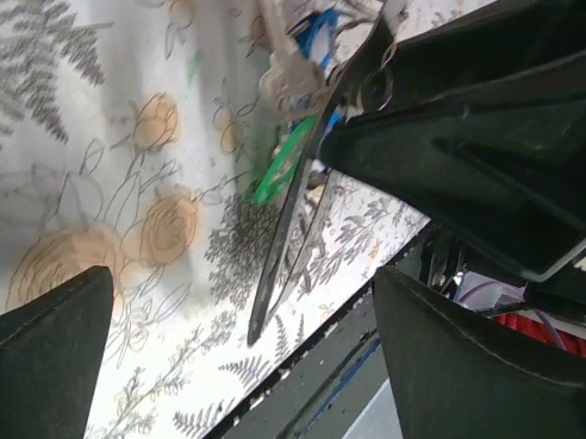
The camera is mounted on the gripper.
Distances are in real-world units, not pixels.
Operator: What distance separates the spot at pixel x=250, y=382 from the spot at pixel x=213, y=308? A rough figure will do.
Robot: Approximately 6cm.
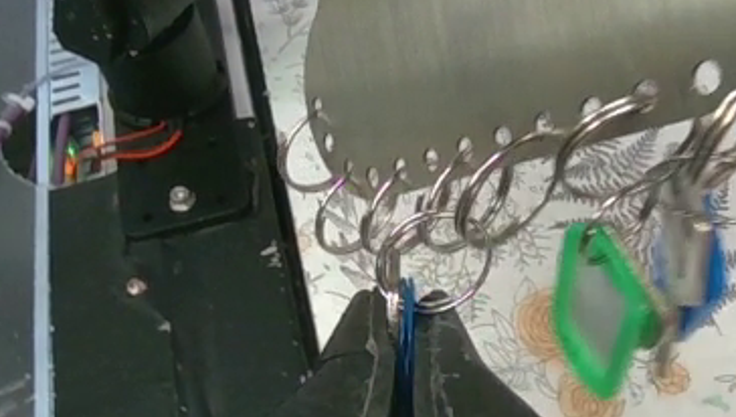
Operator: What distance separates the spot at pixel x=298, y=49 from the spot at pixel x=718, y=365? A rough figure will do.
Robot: Approximately 31cm.
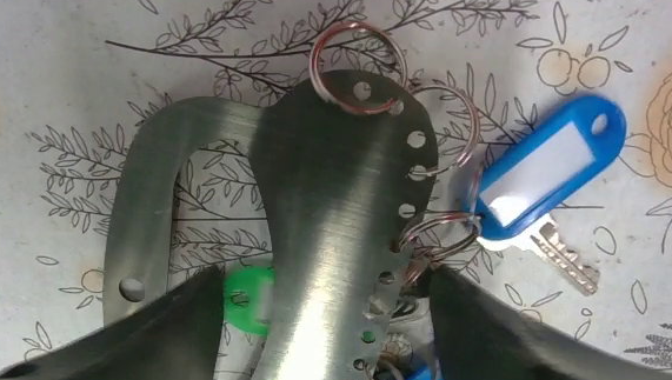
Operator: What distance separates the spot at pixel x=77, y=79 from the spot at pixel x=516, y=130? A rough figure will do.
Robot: Approximately 11cm.
